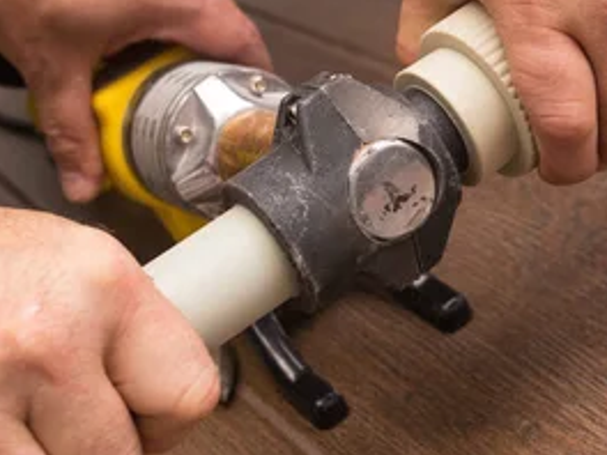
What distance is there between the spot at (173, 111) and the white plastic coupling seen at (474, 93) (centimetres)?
~15.1 cm
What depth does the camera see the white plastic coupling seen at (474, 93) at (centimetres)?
~55.6 cm
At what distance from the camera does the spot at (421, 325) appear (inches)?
~26.9 in
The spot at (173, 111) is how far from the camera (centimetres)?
~66.3 cm
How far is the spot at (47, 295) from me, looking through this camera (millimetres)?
~486 mm
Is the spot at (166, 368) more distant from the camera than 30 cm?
Yes
